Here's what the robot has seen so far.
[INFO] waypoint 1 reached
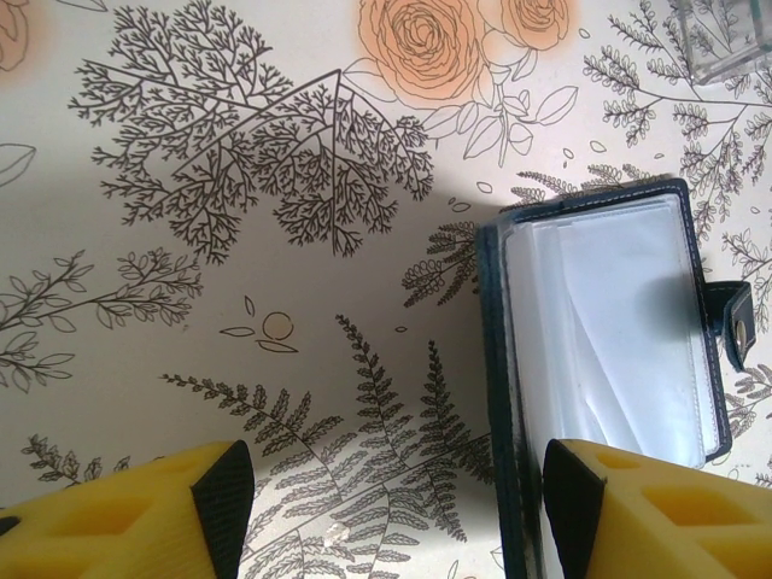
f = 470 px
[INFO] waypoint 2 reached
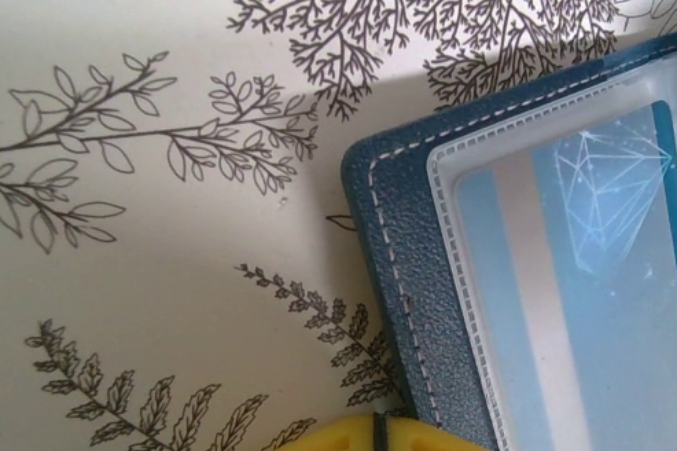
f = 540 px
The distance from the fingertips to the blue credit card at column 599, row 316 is 0.05m.
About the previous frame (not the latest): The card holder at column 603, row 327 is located 0.09m from the end effector's fingertips.
